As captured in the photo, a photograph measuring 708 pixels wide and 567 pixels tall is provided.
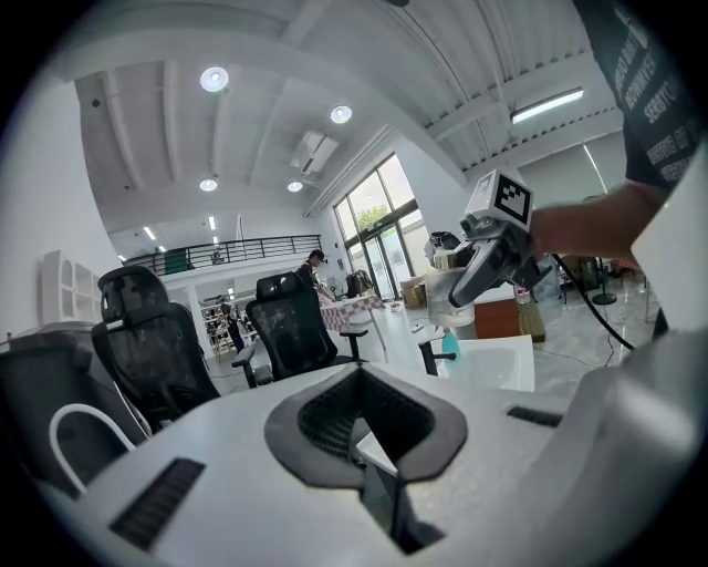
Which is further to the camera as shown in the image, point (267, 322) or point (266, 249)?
point (266, 249)

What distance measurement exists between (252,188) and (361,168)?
4.534 m

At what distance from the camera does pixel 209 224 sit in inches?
197.31

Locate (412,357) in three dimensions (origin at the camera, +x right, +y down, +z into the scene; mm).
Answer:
(661, 871, 1801)

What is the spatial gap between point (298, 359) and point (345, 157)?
5888 mm

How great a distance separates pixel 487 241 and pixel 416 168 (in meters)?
4.857

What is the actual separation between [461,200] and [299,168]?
5.575 m

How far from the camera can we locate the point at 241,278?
18.324 feet

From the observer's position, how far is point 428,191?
12.262 feet

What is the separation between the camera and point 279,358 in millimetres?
987

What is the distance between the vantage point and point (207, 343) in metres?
4.032

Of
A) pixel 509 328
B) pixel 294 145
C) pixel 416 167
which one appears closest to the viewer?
pixel 509 328

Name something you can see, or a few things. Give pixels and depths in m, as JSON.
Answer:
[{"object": "counter", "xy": [497, 360], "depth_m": 0.522}, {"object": "bottle", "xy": [450, 342], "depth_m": 0.670}]

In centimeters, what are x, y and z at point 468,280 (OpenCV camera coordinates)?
(13.3, -0.2, 17.5)

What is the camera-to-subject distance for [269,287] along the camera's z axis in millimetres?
1116

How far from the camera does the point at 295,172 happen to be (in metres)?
5.672

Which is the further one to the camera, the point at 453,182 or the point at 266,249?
the point at 266,249

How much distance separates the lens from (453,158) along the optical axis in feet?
7.874
